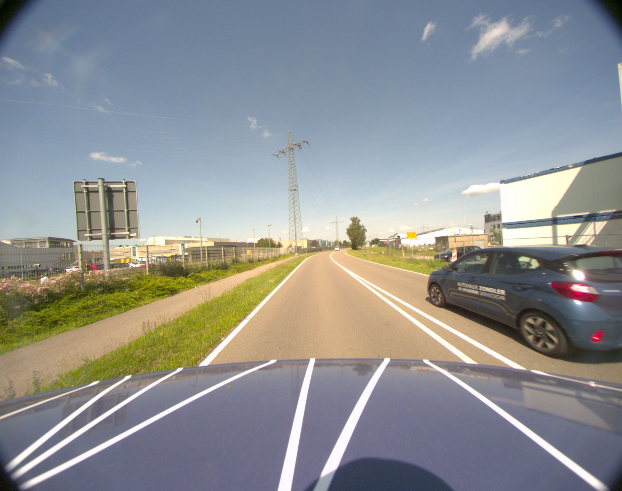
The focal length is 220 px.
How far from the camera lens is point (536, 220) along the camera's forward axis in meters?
12.4

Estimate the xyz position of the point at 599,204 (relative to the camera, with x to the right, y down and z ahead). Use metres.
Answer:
(13.77, -1.93, 10.44)

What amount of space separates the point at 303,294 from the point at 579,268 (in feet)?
21.7

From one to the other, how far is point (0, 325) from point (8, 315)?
432 mm

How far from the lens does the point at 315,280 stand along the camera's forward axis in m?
11.2

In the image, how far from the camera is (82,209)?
8.57m

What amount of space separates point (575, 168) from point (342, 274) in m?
12.9

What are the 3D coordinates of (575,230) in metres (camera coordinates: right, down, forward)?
(13.48, -0.73, 11.15)

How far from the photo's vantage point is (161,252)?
9.91 m

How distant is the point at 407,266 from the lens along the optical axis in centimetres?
1467

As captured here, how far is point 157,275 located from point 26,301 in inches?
189

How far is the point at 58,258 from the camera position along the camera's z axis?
5.90 m

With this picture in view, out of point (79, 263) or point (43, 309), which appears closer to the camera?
point (43, 309)

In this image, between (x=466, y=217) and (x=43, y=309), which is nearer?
(x=43, y=309)

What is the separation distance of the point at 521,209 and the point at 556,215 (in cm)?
156

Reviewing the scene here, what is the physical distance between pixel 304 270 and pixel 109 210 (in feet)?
36.1

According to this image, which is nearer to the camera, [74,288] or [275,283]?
[74,288]

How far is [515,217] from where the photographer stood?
1327 centimetres

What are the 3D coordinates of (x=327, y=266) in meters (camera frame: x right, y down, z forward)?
(1.39, 1.82, 18.95)

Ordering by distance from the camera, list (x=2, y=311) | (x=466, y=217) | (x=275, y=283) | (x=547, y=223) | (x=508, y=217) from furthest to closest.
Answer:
(x=466, y=217)
(x=508, y=217)
(x=547, y=223)
(x=275, y=283)
(x=2, y=311)

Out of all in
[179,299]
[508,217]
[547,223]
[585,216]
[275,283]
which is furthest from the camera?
[508,217]

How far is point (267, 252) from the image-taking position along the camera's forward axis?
103 feet

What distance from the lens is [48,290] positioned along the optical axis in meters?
5.88
